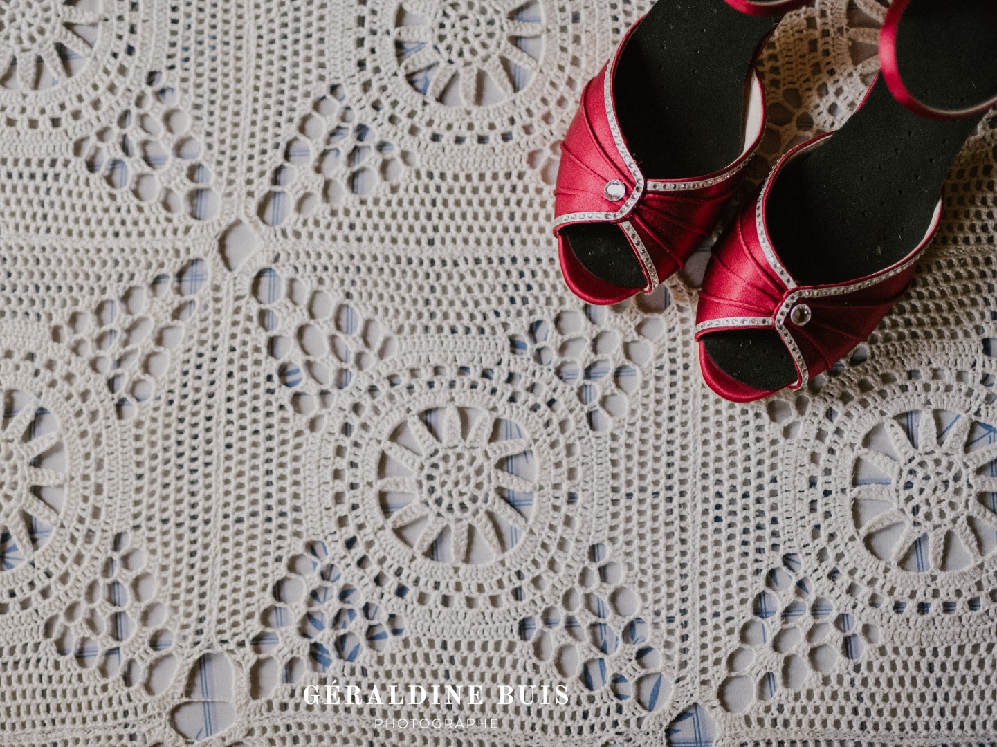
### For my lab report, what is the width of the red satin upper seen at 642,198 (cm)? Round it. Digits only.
9

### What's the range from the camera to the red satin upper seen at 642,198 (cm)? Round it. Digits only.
42

